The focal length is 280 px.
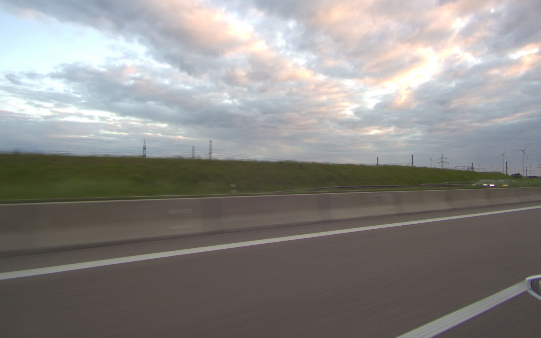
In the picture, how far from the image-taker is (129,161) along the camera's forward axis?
93.2 feet

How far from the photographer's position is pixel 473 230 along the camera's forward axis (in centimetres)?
805

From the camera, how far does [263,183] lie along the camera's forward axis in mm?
32352

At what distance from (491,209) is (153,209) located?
14738 millimetres

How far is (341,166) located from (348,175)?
258cm

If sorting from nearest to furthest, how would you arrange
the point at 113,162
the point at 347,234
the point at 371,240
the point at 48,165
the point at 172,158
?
the point at 371,240 → the point at 347,234 → the point at 48,165 → the point at 113,162 → the point at 172,158

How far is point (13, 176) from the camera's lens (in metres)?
22.0

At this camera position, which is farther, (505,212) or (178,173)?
(178,173)

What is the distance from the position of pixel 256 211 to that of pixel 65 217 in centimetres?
403

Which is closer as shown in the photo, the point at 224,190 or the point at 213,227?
the point at 213,227

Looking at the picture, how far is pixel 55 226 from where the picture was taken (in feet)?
16.8

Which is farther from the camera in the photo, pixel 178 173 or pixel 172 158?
pixel 172 158

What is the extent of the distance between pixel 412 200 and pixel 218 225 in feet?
25.8

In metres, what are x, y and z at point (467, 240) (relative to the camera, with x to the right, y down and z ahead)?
(4.73, 1.61, 6.75)

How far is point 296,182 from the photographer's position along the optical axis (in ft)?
114

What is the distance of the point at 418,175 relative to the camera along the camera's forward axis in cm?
5072

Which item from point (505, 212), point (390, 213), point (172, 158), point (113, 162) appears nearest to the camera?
point (390, 213)

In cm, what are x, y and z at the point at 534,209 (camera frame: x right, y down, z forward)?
(1262, 180, 1338)

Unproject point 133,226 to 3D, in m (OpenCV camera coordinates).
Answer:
(-2.91, 1.12, 5.82)

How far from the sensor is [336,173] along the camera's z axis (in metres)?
41.2

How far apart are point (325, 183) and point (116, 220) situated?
108ft

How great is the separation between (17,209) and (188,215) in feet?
9.84

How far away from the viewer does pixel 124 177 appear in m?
25.8
